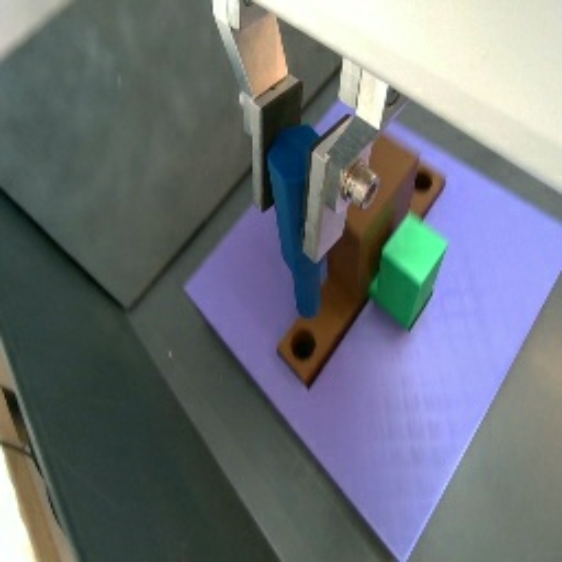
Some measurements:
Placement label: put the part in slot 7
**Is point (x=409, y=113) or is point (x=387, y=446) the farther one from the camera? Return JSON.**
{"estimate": "point (x=409, y=113)"}

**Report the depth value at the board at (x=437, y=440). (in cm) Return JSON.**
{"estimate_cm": 22.7}

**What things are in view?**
gripper, blue piece, brown base, green block, purple sheet

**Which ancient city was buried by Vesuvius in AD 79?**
Pompeii

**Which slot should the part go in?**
slot 7

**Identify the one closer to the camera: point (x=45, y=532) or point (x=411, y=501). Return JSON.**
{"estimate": "point (x=411, y=501)"}

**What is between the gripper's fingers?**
a blue peg-like piece

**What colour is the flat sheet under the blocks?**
The flat sheet is purple.

